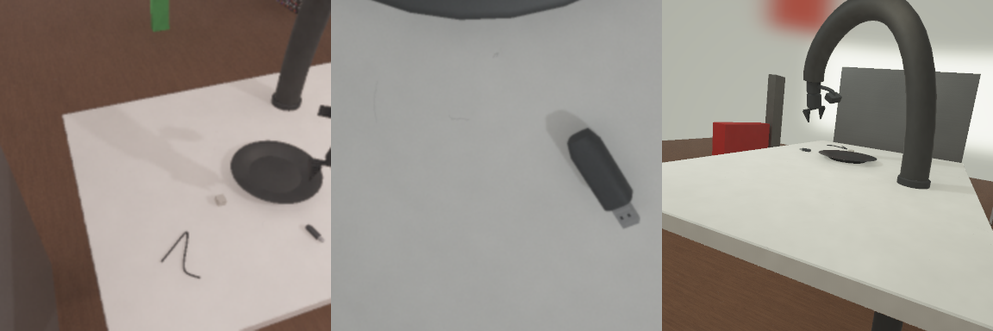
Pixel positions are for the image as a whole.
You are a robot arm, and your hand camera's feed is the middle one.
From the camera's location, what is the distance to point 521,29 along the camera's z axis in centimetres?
21.8

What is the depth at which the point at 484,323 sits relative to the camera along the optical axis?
12.20 inches

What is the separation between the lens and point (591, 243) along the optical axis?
26.3 cm

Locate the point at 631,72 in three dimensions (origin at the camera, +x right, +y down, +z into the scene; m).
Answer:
(0.052, -0.036, 0.215)

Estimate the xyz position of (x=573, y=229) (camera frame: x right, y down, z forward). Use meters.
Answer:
(0.036, 0.030, 0.261)

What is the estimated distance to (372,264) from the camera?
0.309 metres

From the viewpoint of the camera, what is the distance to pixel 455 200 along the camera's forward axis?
0.271m

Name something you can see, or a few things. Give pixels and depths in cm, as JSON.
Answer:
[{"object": "plug", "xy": [603, 176], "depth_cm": 22.7}]

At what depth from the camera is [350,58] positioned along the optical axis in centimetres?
24.5

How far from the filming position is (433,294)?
12.15 inches

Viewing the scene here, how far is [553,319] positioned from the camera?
11.62 inches
